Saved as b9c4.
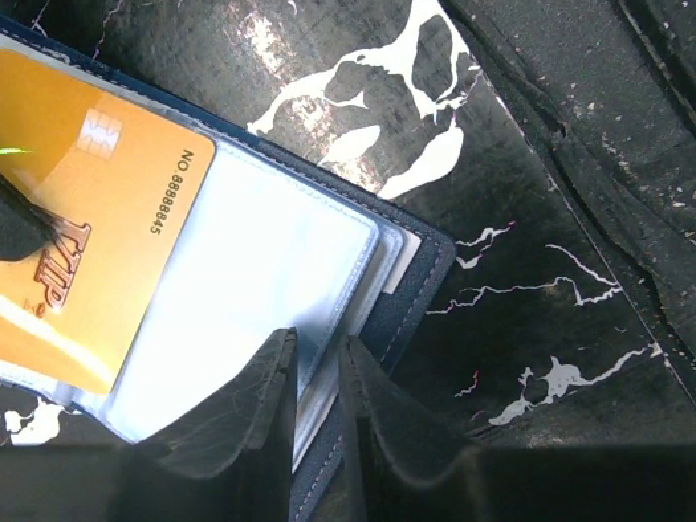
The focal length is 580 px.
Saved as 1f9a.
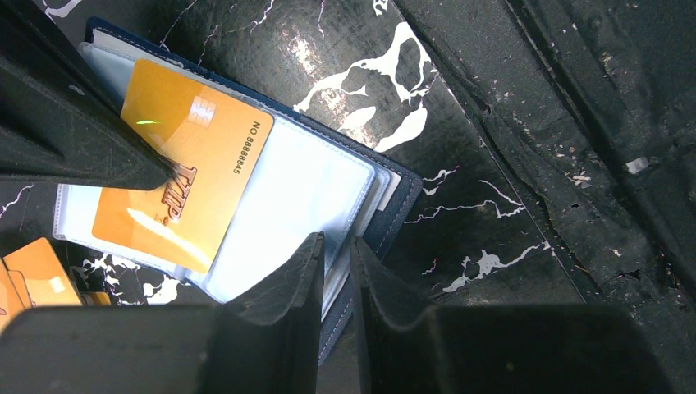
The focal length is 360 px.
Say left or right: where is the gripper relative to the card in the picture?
right
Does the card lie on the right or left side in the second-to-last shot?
left
